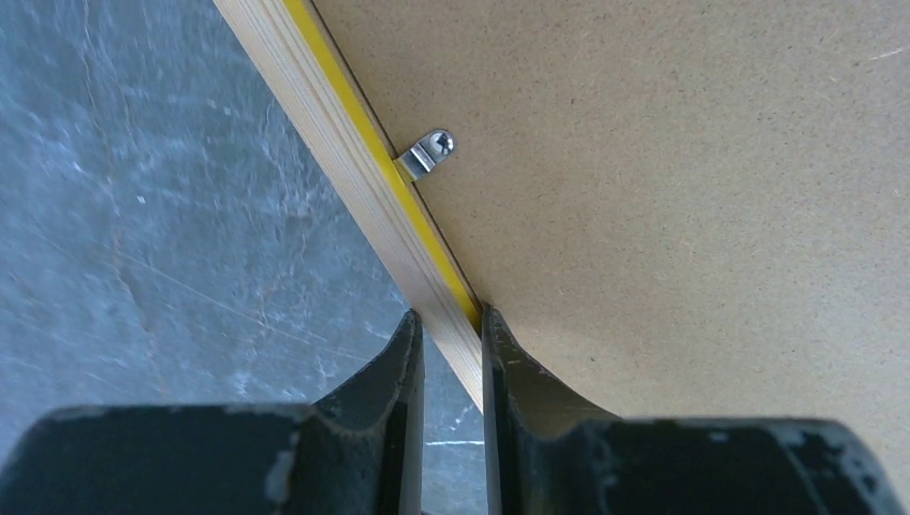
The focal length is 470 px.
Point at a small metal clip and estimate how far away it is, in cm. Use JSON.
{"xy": [434, 147], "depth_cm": 12.4}
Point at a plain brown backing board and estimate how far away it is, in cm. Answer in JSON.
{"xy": [668, 193], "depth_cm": 12.0}
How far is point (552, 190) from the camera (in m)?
0.126
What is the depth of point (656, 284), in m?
0.137
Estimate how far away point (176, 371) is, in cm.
22.8
